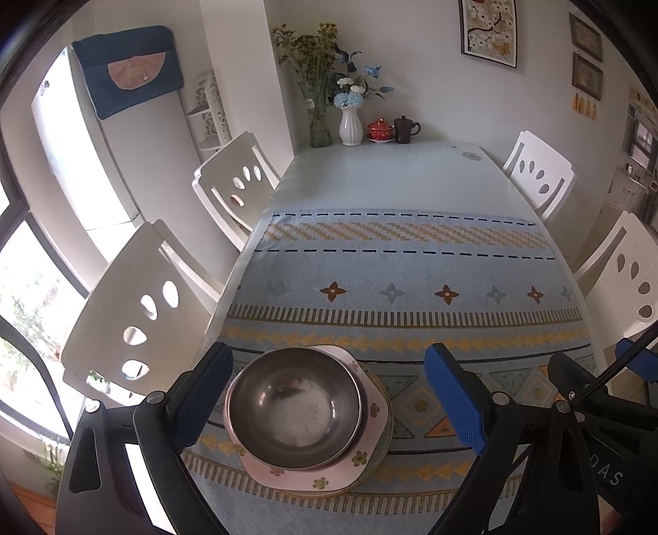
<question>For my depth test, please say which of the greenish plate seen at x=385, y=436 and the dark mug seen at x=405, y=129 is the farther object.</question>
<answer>the dark mug</answer>
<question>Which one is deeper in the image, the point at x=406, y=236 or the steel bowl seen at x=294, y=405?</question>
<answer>the point at x=406, y=236</answer>
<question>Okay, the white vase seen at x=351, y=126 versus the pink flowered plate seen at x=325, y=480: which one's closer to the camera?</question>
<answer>the pink flowered plate</answer>
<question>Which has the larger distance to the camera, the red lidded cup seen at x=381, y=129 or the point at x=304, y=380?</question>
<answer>the red lidded cup seen at x=381, y=129</answer>
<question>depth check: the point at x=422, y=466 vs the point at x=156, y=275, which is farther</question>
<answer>the point at x=156, y=275</answer>
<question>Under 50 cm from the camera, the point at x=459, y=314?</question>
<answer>yes</answer>
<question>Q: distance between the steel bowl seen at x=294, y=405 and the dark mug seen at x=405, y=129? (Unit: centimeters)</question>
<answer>99.8 cm</answer>
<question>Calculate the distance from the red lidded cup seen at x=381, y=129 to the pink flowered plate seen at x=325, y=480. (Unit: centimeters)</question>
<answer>103.4 cm</answer>
